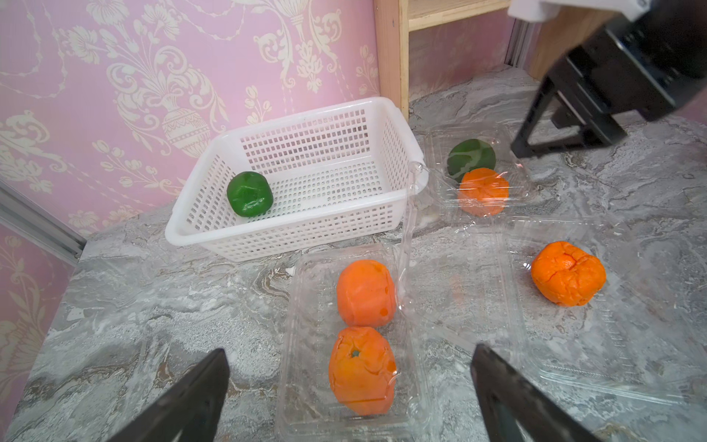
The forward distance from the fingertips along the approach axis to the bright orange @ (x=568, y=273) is 14 cm.
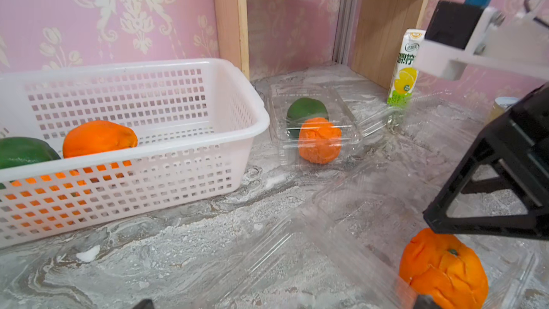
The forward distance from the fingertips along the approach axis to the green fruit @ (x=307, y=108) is 36 cm.
